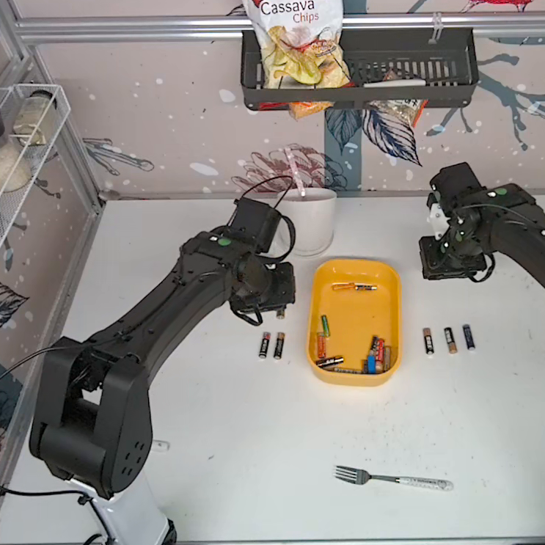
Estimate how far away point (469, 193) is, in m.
0.765
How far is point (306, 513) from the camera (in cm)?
80.8
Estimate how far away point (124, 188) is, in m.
1.264
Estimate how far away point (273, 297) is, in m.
0.806
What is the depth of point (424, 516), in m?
0.817
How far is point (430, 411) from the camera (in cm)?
90.7
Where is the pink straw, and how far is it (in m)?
(297, 181), 1.099 m
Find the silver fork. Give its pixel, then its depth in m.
(359, 476), 0.836 m
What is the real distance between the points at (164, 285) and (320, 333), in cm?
45.8
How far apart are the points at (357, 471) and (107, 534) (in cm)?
38.9
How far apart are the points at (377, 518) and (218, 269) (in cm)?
48.7
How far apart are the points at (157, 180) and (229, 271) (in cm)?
70.4
